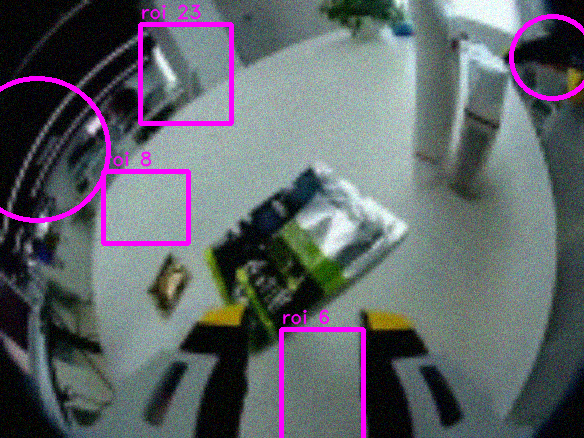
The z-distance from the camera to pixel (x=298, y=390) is 10.9 cm.
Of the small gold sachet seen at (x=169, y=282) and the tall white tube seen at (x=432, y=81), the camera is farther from the small gold sachet.
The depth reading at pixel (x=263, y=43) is 250.8 cm.
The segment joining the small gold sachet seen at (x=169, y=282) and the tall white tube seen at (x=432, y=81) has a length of 30.7 cm.
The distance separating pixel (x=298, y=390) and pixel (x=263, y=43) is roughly 391.0 cm.
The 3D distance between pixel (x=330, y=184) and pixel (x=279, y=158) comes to 8.8 cm.
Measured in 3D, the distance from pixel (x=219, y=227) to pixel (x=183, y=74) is 337.7 cm.
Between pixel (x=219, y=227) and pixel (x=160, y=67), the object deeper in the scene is pixel (x=160, y=67).
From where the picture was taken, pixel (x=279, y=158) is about 25.6 cm away.
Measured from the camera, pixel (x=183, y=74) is 224.8 cm away.
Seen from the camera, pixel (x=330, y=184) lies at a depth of 20.0 cm.
